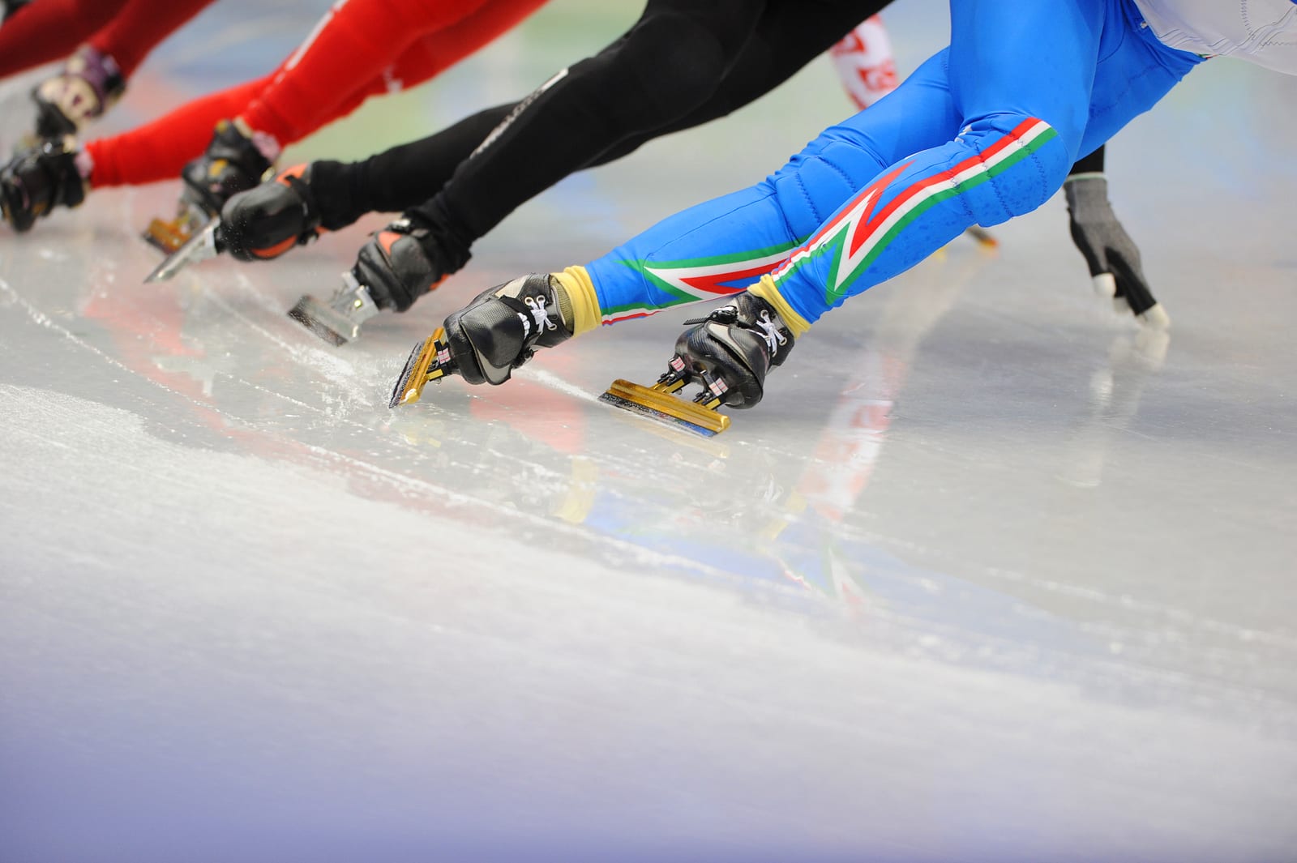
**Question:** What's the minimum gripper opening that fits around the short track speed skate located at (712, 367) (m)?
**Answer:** 0.11 meters

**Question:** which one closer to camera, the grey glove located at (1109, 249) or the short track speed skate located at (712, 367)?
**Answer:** the short track speed skate

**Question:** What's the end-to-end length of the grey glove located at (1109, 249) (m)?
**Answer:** 0.24 meters

